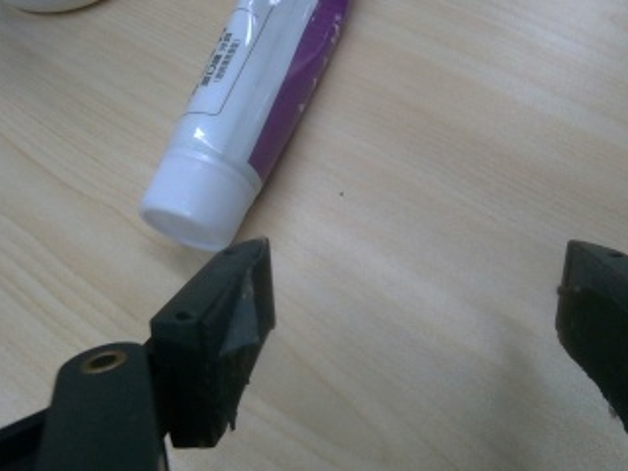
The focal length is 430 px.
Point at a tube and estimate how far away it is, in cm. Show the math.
Pixel: (271, 53)
Edge pixels: (197, 89), (288, 133)
Span in the image = sqrt((288 - 197)^2 + (133 - 89)^2) = 101 px
Real span ≈ 3.1 cm
Depth = focal length * real span / span in the image = 430 * 3.1 / 101 = 13.2 cm
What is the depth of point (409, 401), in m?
0.120
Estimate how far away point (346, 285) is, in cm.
13.4
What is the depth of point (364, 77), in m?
0.168
